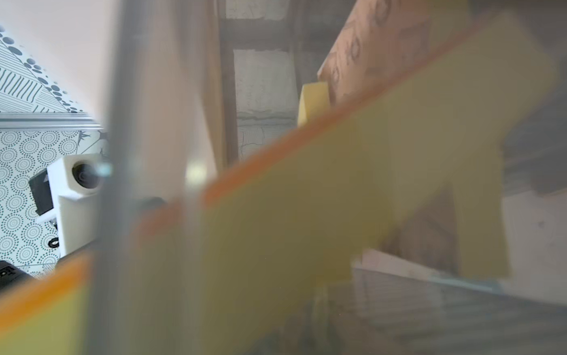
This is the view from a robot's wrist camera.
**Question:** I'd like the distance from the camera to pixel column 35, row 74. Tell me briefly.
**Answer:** 542 millimeters from the camera.

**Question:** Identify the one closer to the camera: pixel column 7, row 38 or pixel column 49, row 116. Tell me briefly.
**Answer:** Pixel column 7, row 38 is the nearer one.

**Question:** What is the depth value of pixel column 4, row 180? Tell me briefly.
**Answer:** The depth is 639 millimeters.

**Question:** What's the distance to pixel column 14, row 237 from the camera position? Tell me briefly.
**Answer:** Approximately 617 millimeters.

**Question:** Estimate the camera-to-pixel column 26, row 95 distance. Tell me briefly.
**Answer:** About 601 millimeters.

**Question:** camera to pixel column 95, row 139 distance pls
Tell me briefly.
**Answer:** I'd say 711 millimeters.

